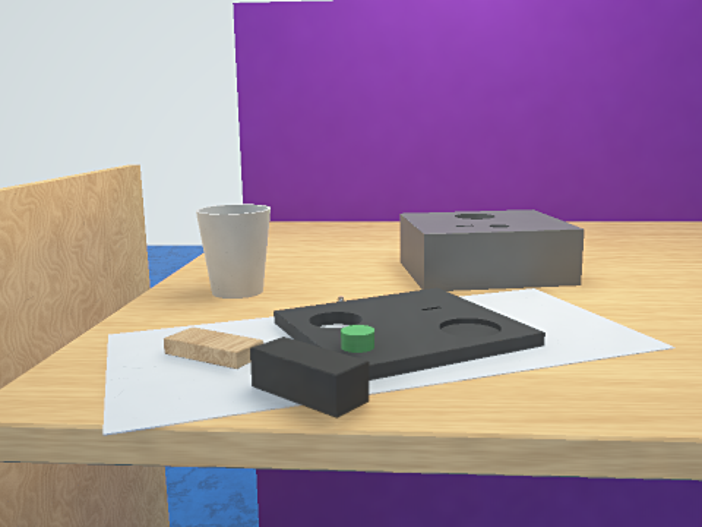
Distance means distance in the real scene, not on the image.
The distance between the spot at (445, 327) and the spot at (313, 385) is 192 mm.
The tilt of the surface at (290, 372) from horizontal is 90 deg.
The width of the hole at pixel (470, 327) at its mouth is 55 mm.
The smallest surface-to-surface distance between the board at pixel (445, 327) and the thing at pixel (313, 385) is 15 mm.
